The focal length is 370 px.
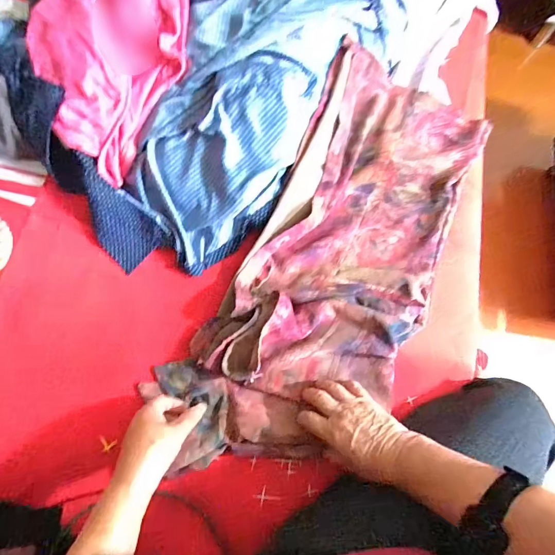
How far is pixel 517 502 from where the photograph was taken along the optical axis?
12.08 inches

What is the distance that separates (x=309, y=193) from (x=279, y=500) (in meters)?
0.433

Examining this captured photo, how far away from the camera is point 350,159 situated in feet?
1.938

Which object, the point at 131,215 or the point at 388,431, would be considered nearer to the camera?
the point at 388,431

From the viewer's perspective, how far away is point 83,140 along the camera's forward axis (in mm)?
534

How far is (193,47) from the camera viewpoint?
1.903ft

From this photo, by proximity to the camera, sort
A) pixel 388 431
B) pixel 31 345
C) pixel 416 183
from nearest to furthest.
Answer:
1. pixel 388 431
2. pixel 31 345
3. pixel 416 183

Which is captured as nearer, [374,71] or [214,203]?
[214,203]

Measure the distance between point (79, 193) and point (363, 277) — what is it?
17.87 inches

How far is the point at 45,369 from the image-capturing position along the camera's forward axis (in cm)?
53.2

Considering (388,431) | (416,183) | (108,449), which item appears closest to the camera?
(388,431)

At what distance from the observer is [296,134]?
55.8 cm

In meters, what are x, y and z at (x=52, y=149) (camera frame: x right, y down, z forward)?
(-0.331, -0.189, 0.543)

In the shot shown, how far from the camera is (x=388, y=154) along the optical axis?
59.8cm

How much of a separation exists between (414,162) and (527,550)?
514 mm

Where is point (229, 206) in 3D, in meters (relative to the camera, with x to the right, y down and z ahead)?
(-0.071, -0.104, 0.542)

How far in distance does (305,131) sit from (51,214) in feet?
1.358

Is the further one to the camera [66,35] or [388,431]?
[66,35]

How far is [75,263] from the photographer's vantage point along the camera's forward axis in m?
0.565

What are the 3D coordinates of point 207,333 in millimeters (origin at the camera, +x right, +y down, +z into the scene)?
(-99, 79, 519)

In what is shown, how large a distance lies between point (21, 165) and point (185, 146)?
0.271 m

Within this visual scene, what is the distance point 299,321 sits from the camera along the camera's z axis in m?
0.523

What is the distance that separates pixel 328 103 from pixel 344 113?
0.035 meters
